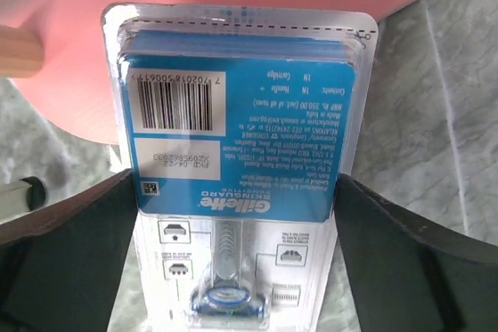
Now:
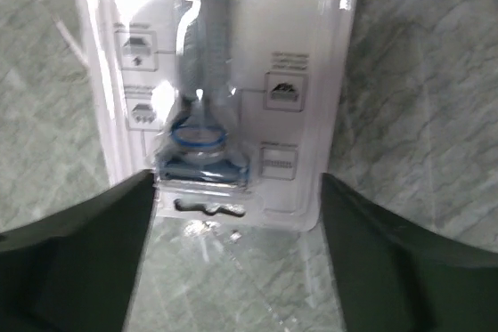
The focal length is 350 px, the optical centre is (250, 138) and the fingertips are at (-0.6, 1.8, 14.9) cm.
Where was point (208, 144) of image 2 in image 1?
[236, 301]
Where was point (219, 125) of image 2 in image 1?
[244, 287]
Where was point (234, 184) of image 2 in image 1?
[254, 320]
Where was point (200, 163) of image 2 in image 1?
[228, 310]
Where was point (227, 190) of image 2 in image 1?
[248, 325]
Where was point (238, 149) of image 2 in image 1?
[257, 299]
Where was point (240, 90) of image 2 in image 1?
[256, 254]
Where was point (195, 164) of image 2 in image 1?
[224, 311]
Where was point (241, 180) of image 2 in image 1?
[259, 316]
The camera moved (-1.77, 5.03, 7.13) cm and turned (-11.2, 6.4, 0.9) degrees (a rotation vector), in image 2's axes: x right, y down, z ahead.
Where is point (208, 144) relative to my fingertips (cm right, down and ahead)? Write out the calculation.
Match in image 1: (236, 301)
Lens distortion: small
Corrected for the turn = (236, 301) rotated by (11.2, -6.4, -0.9) degrees = (201, 225)
Disparity in y = 225 - 144 = 81 px
Pixels from centre = 225 - 138 = 87 px
Depth = (focal length × move down - pixels from centre × move ahead) / disparity = (350 × 5.03 - 87 × 7.13) / 81 = (1760.5 - 620.31) / 81 = 1140.19 / 81 = 14.1 cm
Right of the camera = (x - centre x) × depth / focal length = (208 - 250) × 14.1 / 350 = -1.7 cm
Down from the camera = (y - centre y) × depth / focal length = (144 - 138) × 14.1 / 350 = 0.2 cm
Offset = (right, down, depth) - fingertips = (-1.7, 0.2, 14.1) - (-0.6, 1.8, 14.9) = (-1.1, -1.6, -0.8) cm
Between the fingers? maybe
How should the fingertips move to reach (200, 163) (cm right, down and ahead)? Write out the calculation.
Match in image 1: (228, 310)
Lens distortion: small
Corrected for the turn = (228, 310) rotated by (11.2, -6.4, -0.9) degrees = (193, 234)
Disparity in y = 234 - 163 = 71 px
Pixels from centre = 234 - 138 = 96 px
Depth = (focal length × move down - pixels from centre × move ahead) / disparity = (350 × 5.03 - 96 × 7.13) / 71 = (1760.5 - 684.48) / 71 = 1076.02 / 71 = 15.2 cm
Right of the camera = (x - centre x) × depth / focal length = (200 - 250) × 15.2 / 350 = -2.2 cm
Down from the camera = (y - centre y) × depth / focal length = (163 - 138) × 15.2 / 350 = 1.1 cm
Offset = (right, down, depth) - fingertips = (-2.2, 1.1, 15.2) - (-0.6, 1.8, 14.9) = (-1.6, -0.7, 0.3) cm
Between the fingers? maybe
